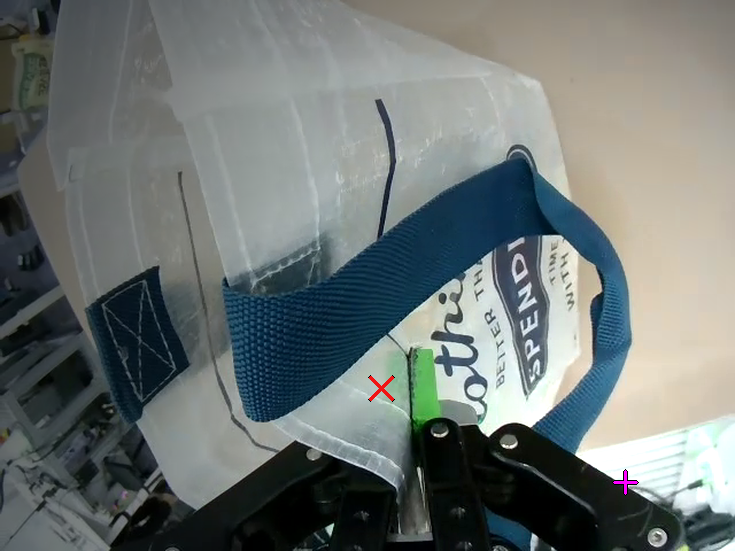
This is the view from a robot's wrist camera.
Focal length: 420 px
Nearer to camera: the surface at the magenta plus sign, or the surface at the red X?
The surface at the red X.

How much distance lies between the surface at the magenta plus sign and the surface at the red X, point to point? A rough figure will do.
About 44cm.

